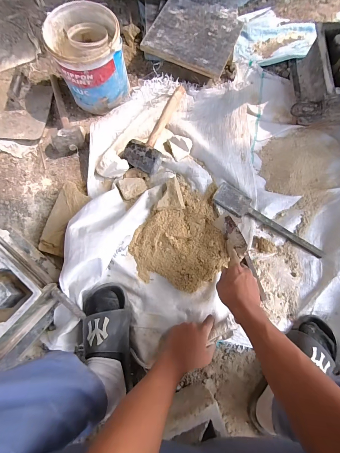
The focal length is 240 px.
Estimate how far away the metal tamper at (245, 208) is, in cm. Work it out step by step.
Edge pixels: (216, 190), (321, 257)
Physical span ≈ 33.4 cm
Span in pixels = √((321 − 216)² + (257 − 190)²) = 125 px
Distance = focal length × physical span / span in pixels = 240 × 33.4 / 125 = 64.1 cm
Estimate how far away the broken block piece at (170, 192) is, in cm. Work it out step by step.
Edge pixels: (174, 175), (174, 209)
Physical span ≈ 9.3 cm
Span in pixels = 209 − 175 = 34 px
Distance = focal length × physical span / span in pixels = 240 × 9.3 / 34 = 65.6 cm
